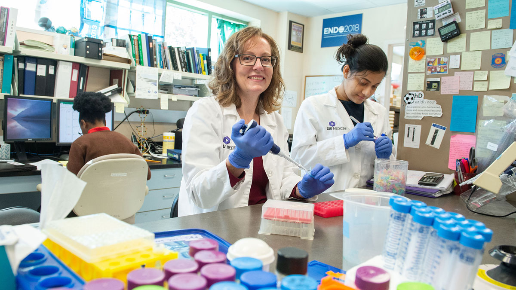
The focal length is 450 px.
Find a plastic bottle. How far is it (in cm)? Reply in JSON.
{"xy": [394, 230], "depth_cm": 63.8}
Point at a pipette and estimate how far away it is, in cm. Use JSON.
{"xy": [274, 146], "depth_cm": 122.2}
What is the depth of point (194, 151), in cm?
124.4
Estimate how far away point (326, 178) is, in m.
1.213
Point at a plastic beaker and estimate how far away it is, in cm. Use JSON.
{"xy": [363, 225], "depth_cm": 71.7}
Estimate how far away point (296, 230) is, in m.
0.918
